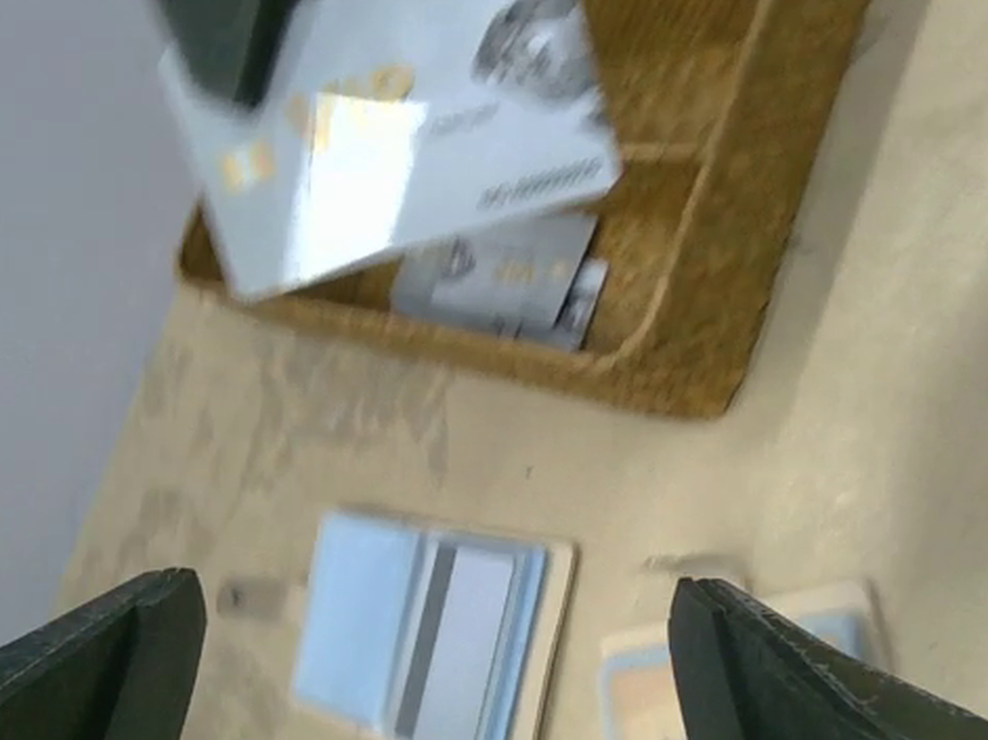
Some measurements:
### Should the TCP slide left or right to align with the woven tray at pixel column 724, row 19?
Right, no doubt.

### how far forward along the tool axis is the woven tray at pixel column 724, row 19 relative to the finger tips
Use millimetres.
Estimated 299 millimetres.

